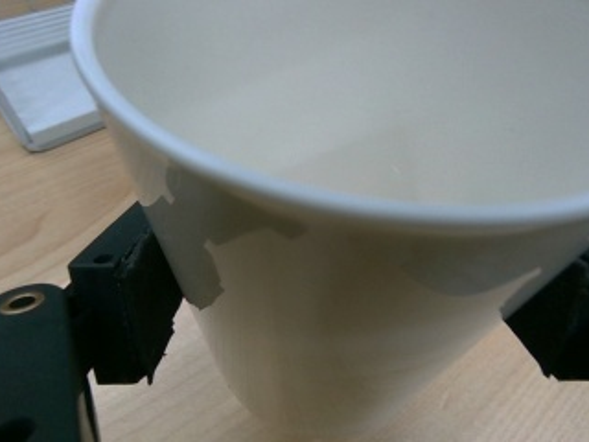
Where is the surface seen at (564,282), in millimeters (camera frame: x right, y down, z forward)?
(52, 12, 74)

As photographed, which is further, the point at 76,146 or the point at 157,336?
the point at 76,146

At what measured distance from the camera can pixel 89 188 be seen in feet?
0.733

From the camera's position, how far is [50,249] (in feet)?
0.649

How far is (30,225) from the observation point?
207 millimetres

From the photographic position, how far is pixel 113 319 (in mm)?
75

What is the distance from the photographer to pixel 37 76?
266 mm

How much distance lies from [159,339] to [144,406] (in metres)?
0.089

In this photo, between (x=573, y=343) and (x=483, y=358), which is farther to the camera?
(x=483, y=358)

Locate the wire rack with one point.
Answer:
[28,74]

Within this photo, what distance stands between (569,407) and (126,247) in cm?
17.6

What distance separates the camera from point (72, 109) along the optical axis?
0.245 metres

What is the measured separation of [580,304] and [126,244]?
8.7cm

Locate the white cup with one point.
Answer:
[378, 277]

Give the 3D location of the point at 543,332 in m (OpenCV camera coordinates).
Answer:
(0.051, 0.023, 0.080)

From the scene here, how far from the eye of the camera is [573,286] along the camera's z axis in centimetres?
7.2

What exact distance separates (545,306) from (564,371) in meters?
0.013

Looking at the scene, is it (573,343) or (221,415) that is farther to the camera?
(221,415)

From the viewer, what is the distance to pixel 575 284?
0.072m
